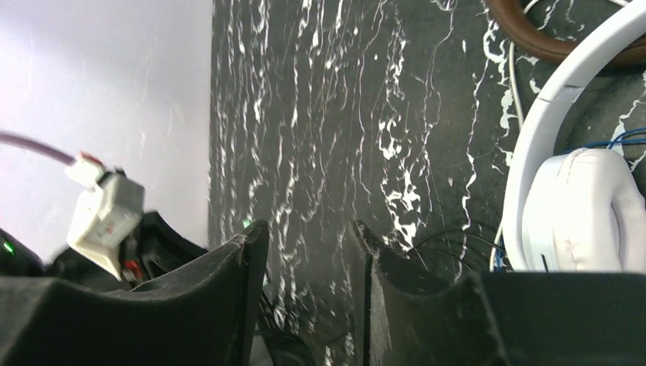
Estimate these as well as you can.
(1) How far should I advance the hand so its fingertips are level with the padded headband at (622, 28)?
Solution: 6.4 centimetres
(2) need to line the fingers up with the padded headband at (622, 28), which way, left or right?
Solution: right
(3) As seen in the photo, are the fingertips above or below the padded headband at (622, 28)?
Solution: below
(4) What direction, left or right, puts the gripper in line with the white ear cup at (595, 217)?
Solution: right
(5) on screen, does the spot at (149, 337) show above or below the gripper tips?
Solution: below
